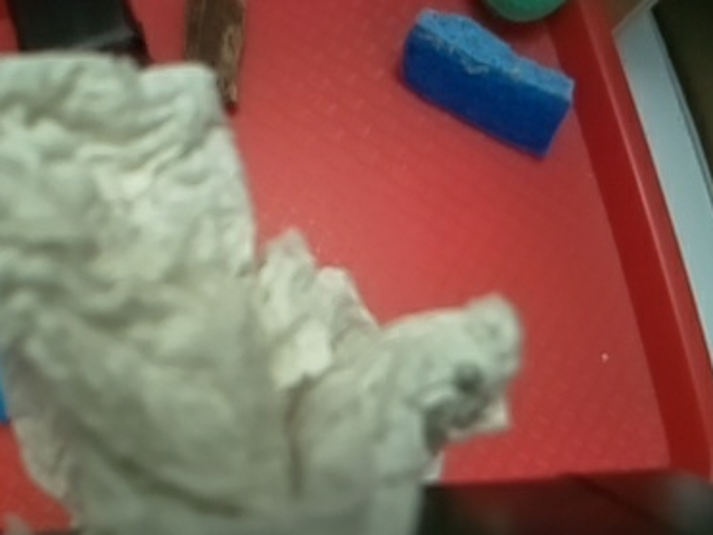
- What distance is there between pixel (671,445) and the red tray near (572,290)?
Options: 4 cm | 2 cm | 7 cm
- 7 cm
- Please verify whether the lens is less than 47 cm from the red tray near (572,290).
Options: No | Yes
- Yes
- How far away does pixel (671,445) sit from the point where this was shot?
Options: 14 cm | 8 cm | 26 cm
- 26 cm
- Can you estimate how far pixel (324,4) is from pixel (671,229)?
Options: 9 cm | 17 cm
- 17 cm
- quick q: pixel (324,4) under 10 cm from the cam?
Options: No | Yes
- No
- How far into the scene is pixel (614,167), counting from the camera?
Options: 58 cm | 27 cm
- 27 cm
